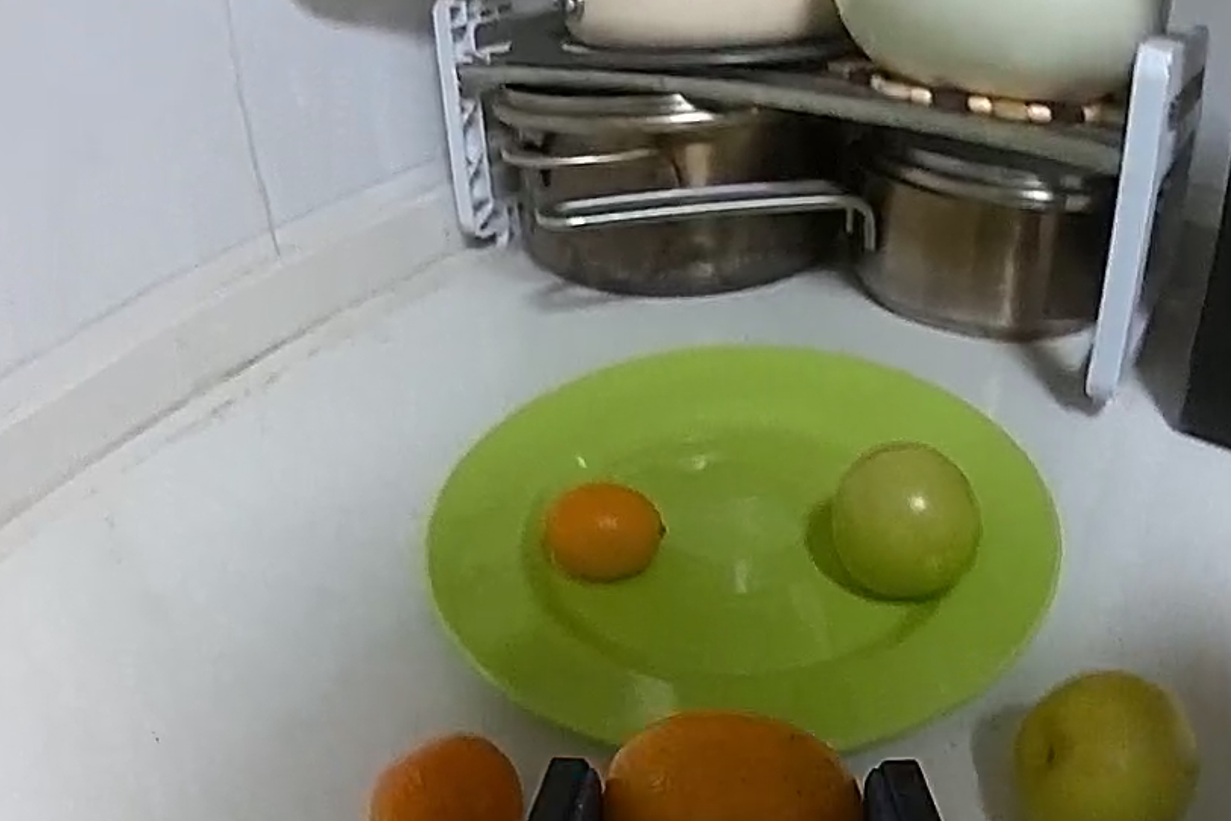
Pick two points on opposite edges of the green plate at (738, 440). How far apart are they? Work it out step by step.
True size ≈ 21.5 cm
Edges: (427, 536), (1058, 557)
Size in pixels = √((1058 - 427)² + (557 - 536)²) = 631 px
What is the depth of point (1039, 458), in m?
0.375
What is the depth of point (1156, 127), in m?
0.298
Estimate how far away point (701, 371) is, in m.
0.396
